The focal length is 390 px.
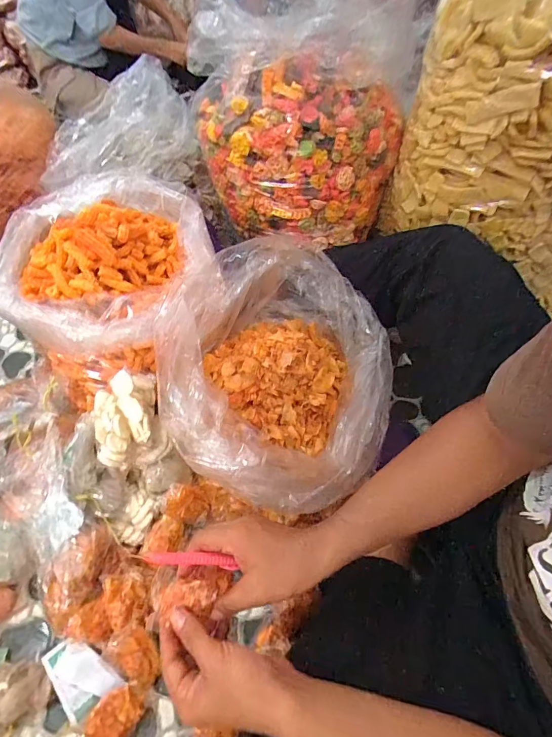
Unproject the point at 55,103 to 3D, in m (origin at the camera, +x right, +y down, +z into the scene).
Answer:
(-0.762, -0.915, 1.360)

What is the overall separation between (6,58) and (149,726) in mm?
1918

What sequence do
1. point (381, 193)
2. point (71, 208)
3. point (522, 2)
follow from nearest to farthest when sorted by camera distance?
point (522, 2)
point (71, 208)
point (381, 193)

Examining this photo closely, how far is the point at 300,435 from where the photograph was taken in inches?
22.61

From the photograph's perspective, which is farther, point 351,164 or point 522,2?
point 351,164

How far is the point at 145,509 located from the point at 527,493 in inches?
19.83

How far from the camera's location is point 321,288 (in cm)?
64.9

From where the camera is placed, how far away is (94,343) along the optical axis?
57.0 centimetres

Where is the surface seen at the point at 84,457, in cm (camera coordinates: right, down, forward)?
(-28.3, 13.2, 58.1)

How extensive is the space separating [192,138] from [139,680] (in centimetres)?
99.4

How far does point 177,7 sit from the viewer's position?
1395mm

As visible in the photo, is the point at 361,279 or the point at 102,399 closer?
the point at 102,399

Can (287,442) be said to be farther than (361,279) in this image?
No

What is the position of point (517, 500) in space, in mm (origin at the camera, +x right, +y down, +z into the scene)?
(275, 150, 448)

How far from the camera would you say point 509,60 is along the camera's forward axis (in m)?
0.513

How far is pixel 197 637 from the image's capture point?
367 mm

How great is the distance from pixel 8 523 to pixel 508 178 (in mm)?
890

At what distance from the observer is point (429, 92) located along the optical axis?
0.623 metres

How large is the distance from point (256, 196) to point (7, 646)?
82.6cm

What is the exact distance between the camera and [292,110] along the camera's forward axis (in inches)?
24.86

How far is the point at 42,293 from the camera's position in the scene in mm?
601

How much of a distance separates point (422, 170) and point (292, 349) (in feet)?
1.388

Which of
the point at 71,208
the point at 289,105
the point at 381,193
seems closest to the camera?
the point at 289,105
